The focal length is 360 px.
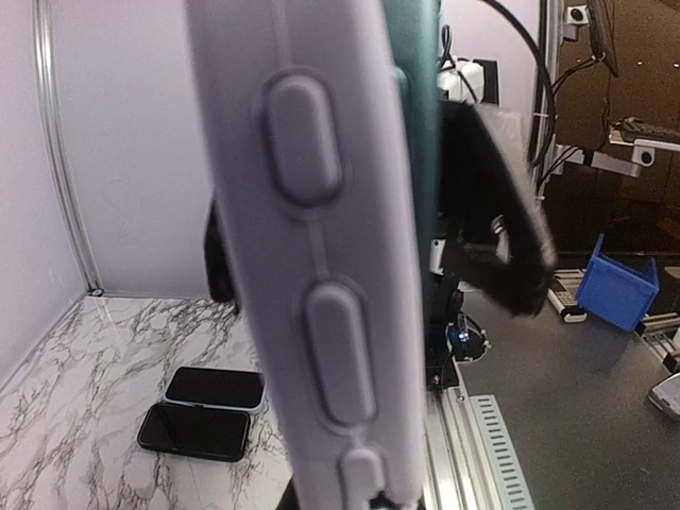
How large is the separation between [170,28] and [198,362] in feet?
1.989

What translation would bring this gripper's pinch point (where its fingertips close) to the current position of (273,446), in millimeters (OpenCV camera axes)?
(-92, 176, 306)

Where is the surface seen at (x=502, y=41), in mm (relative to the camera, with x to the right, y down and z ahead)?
(282, -400, 527)

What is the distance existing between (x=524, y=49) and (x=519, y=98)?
0.097m

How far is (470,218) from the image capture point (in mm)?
125

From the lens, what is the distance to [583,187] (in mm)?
2348

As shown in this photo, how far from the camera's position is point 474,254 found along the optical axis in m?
0.120

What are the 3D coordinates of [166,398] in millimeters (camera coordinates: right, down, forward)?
(-256, 194, 441)

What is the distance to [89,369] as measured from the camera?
49.1 cm

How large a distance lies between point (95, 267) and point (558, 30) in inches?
44.97

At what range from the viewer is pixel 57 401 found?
419 mm

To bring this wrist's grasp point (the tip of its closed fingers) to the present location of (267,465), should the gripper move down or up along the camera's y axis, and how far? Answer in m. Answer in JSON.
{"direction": "down", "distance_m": 0.189}

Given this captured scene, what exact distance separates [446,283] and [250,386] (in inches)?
12.10

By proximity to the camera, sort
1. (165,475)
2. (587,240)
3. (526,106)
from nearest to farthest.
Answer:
(165,475)
(526,106)
(587,240)

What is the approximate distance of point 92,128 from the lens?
59.7 centimetres

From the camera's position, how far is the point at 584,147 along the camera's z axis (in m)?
0.576

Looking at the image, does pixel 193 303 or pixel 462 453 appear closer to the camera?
pixel 462 453

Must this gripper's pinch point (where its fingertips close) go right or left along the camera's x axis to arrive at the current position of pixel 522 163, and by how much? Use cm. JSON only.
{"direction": "right", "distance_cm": 5.0}

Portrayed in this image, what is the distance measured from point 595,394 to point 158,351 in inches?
28.25

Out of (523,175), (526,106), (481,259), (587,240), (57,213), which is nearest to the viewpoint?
(523,175)

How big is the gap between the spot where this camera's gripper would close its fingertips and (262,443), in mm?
370

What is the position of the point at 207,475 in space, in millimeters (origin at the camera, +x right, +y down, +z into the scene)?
(-166, 254, 354)

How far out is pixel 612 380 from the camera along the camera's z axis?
454mm

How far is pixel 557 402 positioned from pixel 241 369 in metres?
0.479

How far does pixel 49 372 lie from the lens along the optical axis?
1.538ft

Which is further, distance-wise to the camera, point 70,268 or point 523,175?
point 70,268

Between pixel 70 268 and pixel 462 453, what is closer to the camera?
pixel 462 453
